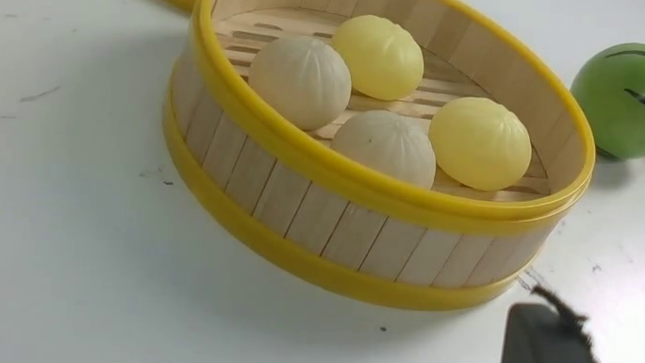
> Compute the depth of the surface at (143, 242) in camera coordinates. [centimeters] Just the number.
37.4
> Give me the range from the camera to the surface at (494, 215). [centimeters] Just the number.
37.7
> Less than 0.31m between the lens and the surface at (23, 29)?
no
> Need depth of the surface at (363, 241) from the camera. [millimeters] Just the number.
377
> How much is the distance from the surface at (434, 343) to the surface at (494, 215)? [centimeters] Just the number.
6.7
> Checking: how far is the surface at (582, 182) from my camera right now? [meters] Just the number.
0.427
